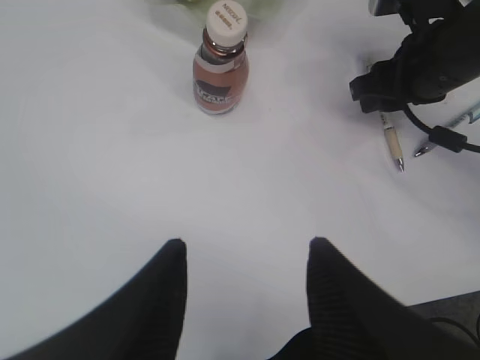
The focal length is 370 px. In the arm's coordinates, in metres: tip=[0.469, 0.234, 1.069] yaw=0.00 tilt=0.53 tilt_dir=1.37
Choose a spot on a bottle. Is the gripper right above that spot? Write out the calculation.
Bottle: at (220, 63)
Going straight down, the gripper lands at: (212, 236)
Offset right in the image ~ 0.001 m
Offset up in the image ~ 0.153 m
Image right, in the arm's axes = (cos(yaw), sin(yaw)) = (cos(0.00), sin(0.00)) = (1.000, 0.000)
Image up, in the arm's axes = (-sin(yaw), cos(yaw)) = (0.000, 1.000)
Move = offset right * image right + offset up * image up = 0.001 * (1.000, 0.000) + 0.153 * (0.000, 1.000) = (0.001, 0.153) m
Target = tip + move = (0.469, 0.234) + (0.001, 0.153) = (0.470, 0.387) m
Distance to move = sqrt(0.001**2 + 0.153**2) = 0.153 m
Lined up (within 0.02 m)? 0.153 >= 0.02, so no
